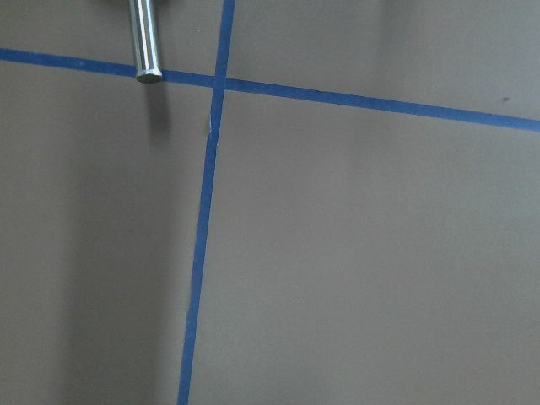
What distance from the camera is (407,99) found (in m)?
0.351

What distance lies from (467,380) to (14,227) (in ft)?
1.429

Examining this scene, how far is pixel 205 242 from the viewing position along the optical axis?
348 mm

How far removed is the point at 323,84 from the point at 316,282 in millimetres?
178

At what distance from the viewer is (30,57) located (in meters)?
0.330

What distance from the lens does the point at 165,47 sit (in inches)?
13.22

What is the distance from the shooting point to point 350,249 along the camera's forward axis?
356 mm

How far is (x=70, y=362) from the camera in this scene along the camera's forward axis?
34.7cm

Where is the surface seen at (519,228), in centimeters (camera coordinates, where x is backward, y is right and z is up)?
(-36.5, 23.2, -2.5)

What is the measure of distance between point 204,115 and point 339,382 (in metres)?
0.274

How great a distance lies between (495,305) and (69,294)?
0.391 metres

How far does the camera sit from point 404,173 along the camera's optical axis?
1.164 ft

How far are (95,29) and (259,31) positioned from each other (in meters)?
0.139

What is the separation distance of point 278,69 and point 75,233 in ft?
0.747

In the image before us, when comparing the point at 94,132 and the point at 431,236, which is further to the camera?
the point at 431,236

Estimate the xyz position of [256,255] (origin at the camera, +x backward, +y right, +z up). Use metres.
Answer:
(-0.351, -0.013, -0.049)

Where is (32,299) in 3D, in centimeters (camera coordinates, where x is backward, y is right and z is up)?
(-34.1, -20.9, -8.7)

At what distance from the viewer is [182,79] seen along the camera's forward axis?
33.8 cm

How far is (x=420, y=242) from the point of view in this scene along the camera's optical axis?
36.0cm

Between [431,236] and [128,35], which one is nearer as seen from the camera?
[128,35]
